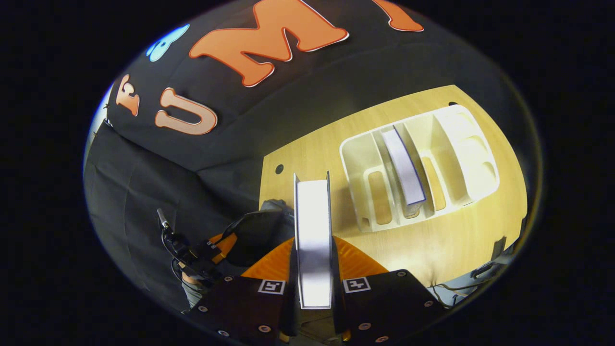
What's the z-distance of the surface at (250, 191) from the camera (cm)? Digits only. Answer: 100.9
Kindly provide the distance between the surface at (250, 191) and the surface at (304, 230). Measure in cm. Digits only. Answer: 95.9
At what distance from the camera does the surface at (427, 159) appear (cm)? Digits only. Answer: 35.8
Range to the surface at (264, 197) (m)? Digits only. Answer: 0.757
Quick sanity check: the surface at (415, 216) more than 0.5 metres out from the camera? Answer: no
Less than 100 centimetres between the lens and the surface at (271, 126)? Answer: yes
